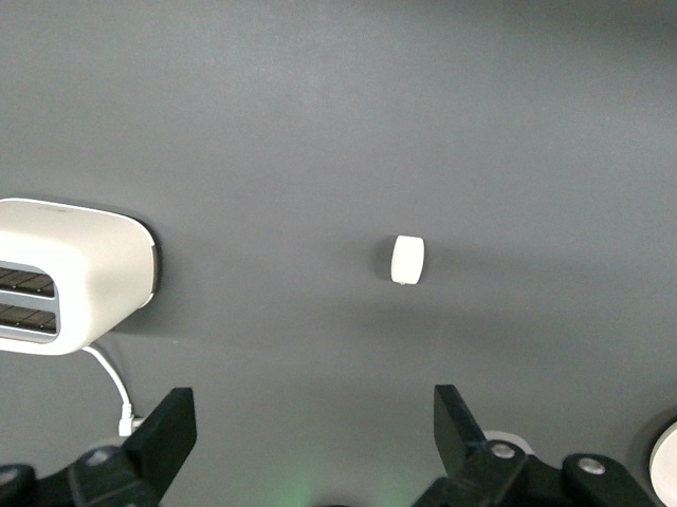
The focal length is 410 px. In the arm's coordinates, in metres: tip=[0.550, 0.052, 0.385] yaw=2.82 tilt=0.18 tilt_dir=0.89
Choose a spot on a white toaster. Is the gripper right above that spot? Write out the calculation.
White toaster: pixel (74, 276)
Spot straight below the gripper: (352, 230)
Error right in the picture ≈ -0.273 m
Error up in the picture ≈ -0.014 m
Picture right, in the arm's axes = (cos(yaw), sin(yaw)) = (cos(2.82), sin(2.82)) = (-0.949, 0.316)
Picture up, in the arm's axes = (-sin(yaw), cos(yaw)) = (-0.316, -0.949)
Move = error right · picture right + error up · picture up = -0.273 · (-0.949, 0.316) + (-0.014) · (-0.316, -0.949) = (0.264, -0.073) m
Target = tip + move = (0.550, 0.052) + (0.264, -0.073) = (0.814, -0.021) m
Length of the move = √(0.264² + (-0.073)²) = 0.274 m
Lined up (within 0.02 m)? 0.274 ≥ 0.02, so no
